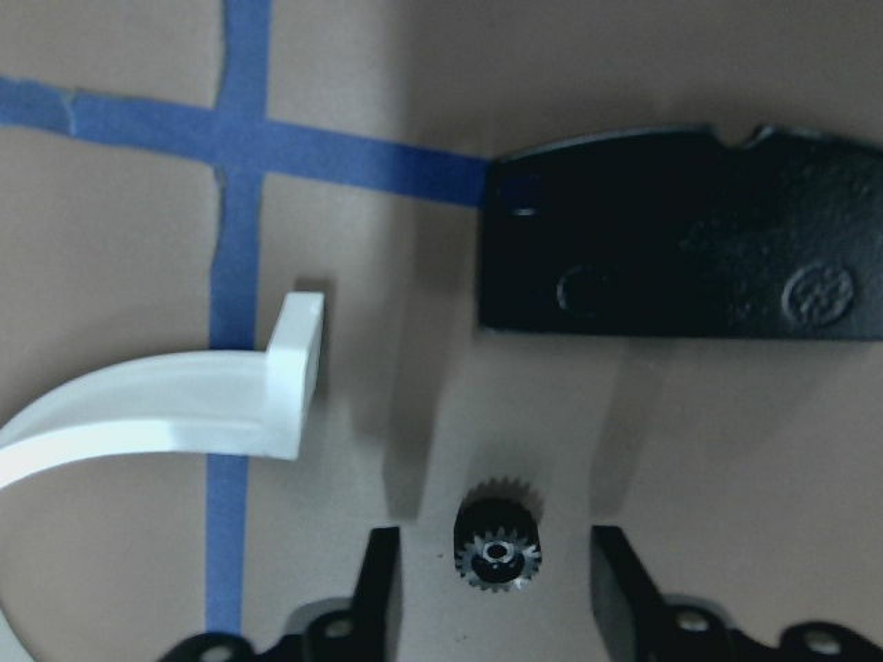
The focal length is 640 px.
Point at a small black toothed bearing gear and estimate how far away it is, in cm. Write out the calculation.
Position in the image: (498, 557)
Opposite edges: (492, 497), (501, 589)
Size in pixels = sqrt((501 - 492)**2 + (589 - 497)**2) = 92 px
Physical size ~ 2.4 cm
Depth = focal length * physical size / size in pixels = 640 * 2.4 / 92 = 16.7 cm
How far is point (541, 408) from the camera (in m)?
0.156
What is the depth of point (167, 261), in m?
0.139
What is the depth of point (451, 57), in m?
0.121
